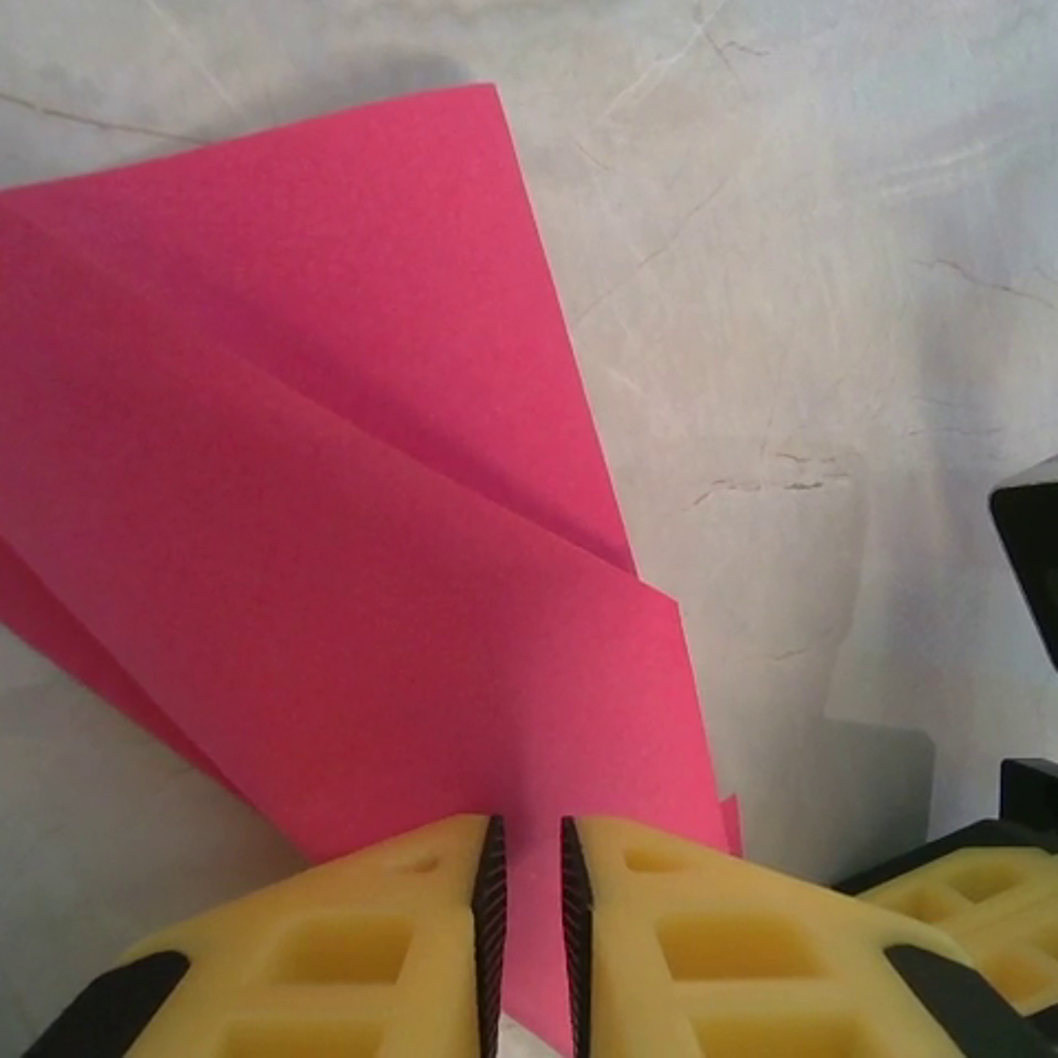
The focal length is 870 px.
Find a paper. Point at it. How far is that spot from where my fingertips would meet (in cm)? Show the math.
Where the fingertips would meet: at (532, 859), depth ≈ 9.3 cm
Paper: at (232, 523), depth ≈ 7.6 cm
Ahead = object depth − fingertip depth = 7.6 − 9.3 = -1.7 cm
Right of the fingertips ≈ -2.7 cm
Down from the fingertips ≈ -3.6 cm
Straight-line distance = √(ahead² + right² + down²) = √((-1.7)² + (-2.7)² + (-3.6)²) = 4.8 cm
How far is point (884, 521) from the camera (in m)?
0.157
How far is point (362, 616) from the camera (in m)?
0.084
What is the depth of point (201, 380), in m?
0.073
